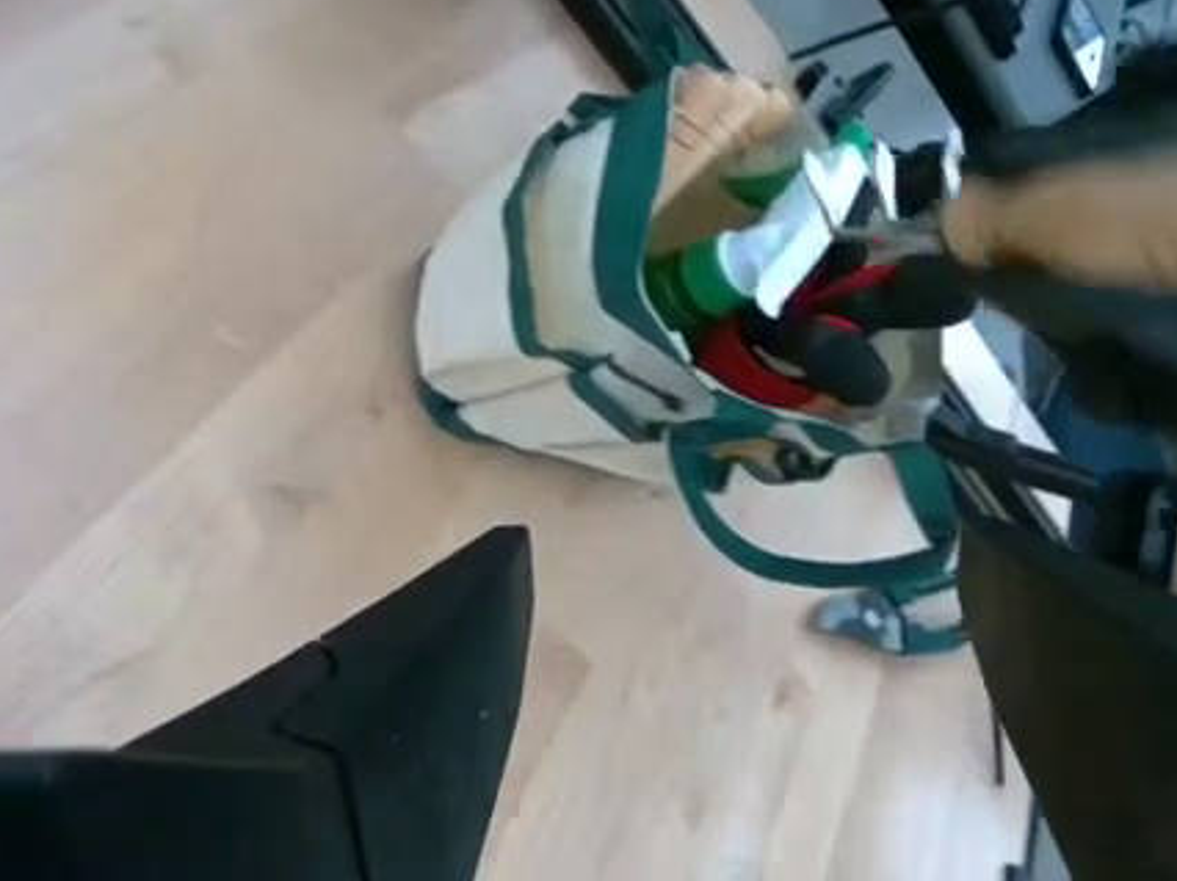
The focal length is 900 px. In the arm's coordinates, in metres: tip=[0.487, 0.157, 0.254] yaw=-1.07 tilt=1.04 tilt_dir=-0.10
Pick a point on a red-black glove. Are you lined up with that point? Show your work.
Red-black glove: at (766, 363)
Going straight down, the gripper lands at: (135, 711)
Gap right in the image ≈ 0.152 m
Gap up in the image ≈ 0.124 m
Image right, in the arm's axes = (cos(yaw), sin(yaw)) = (cos(-1.07), sin(-1.07)) = (0.480, -0.877)
Image up, in the arm's axes = (-sin(yaw), cos(yaw)) = (0.877, 0.480)
Move = gap right × image right + gap up × image up = 0.152 × (0.480, -0.877) + 0.124 × (0.877, 0.480) = (0.182, -0.074) m
Target = tip + move = (0.487, 0.157) + (0.182, -0.074) = (0.669, 0.083) m
Distance to move = √(0.182² + (-0.074)²) = 0.196 m
Lined up (within 0.02 m)? 0.196 ≥ 0.02, so no
